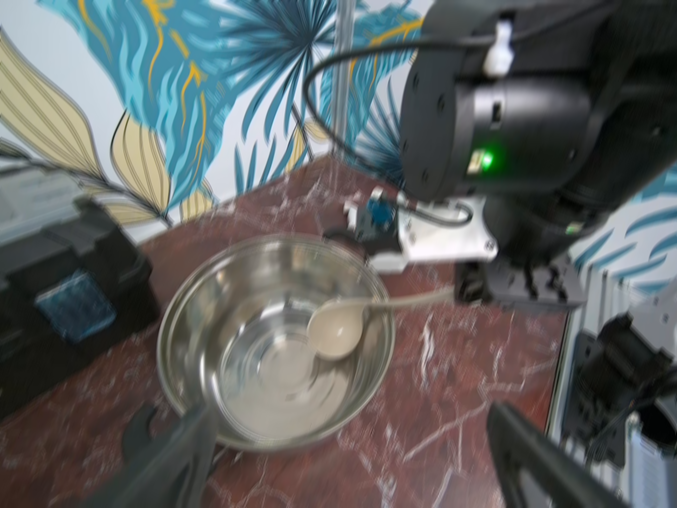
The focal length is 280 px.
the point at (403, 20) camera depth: 25.2 inches
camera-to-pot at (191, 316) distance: 13.8 inches
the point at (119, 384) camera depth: 15.0 inches
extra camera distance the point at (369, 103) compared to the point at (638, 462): 17.3 inches
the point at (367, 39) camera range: 28.2 inches
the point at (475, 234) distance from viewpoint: 7.3 inches
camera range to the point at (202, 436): 3.5 inches
